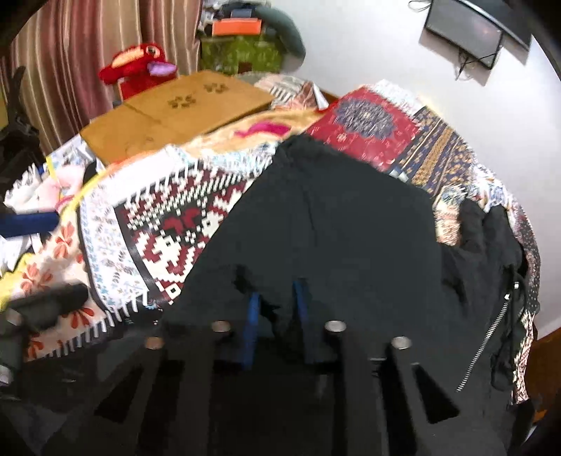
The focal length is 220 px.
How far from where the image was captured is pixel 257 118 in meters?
0.42

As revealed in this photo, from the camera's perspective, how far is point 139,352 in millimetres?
53

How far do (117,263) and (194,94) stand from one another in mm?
558

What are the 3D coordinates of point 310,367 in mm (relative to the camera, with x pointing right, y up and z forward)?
(12, -44, 60)

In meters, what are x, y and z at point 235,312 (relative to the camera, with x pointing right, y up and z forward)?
(-0.015, -0.032, 0.080)

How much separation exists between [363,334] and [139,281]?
0.15 m

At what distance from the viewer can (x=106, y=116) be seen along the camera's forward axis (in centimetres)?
40.0

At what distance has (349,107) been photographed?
353 mm

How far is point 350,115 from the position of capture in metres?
0.34

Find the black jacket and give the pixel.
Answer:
(332, 224)

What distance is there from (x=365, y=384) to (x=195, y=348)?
5.4cm

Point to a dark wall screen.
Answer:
(473, 28)

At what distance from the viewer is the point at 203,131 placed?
16.42 inches

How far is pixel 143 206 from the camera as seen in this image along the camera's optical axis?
162mm

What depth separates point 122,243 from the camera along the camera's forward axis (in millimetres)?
146

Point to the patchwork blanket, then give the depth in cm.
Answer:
(167, 224), 16.0 cm

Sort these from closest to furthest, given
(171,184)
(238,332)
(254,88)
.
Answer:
(238,332)
(171,184)
(254,88)

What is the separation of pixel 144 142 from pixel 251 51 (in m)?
1.09

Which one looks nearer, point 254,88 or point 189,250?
point 189,250

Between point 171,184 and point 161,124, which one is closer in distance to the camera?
point 171,184
